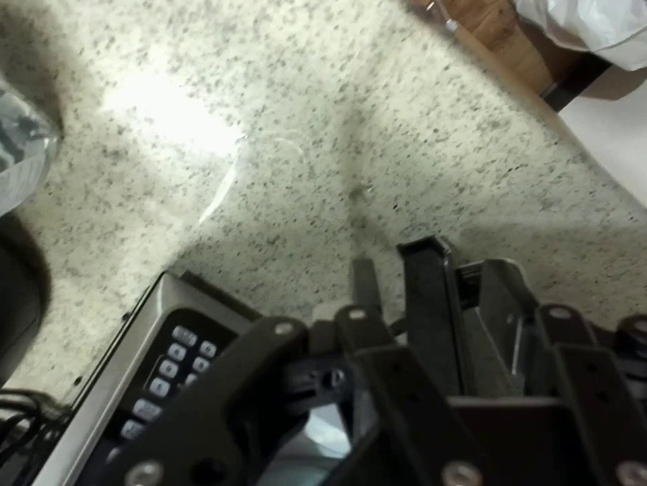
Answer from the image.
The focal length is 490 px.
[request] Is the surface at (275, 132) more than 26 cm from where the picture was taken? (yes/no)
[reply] Yes
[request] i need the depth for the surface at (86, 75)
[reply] The surface at (86, 75) lies at roughly 33.3 cm from the camera.
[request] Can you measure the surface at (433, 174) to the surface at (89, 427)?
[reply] The surface at (433, 174) and the surface at (89, 427) sit about 26.1 cm from each other.
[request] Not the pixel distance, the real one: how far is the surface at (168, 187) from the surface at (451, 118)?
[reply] The estimated distance from the surface at (451, 118) to the surface at (168, 187) is 21.0 cm.
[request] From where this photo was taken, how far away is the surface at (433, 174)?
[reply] The surface at (433, 174) is at a depth of 34.3 cm.
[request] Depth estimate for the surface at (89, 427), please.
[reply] Seen from the camera, the surface at (89, 427) lies at a depth of 27.3 cm.
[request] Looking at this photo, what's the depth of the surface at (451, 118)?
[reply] The camera is separated from the surface at (451, 118) by 32.0 cm.
